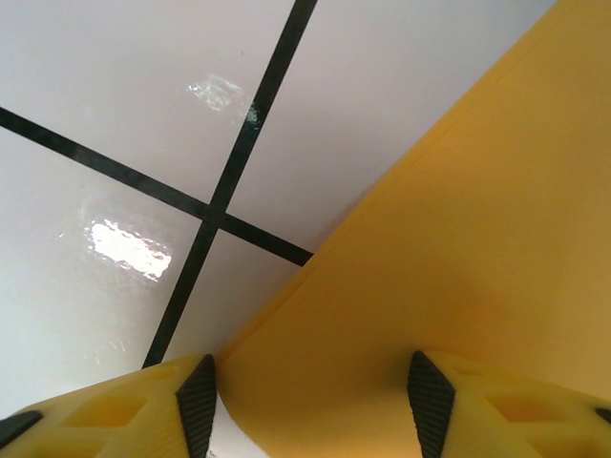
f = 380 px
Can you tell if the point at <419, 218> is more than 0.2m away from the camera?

no

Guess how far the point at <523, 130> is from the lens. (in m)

Approximately 0.077m.

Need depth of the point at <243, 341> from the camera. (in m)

Estimated at 0.092m.

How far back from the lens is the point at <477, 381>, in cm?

It's roughly 7.2cm from the lens.

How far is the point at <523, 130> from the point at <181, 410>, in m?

My estimate is 0.088m.

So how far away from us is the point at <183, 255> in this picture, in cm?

Roughly 8.7cm from the viewpoint.

